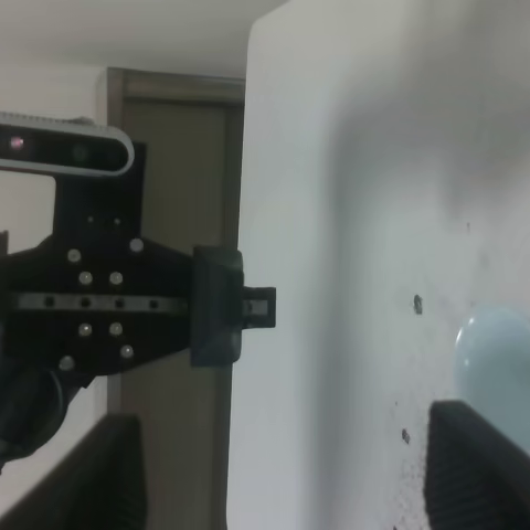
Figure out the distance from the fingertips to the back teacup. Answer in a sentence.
It measures 167 mm.
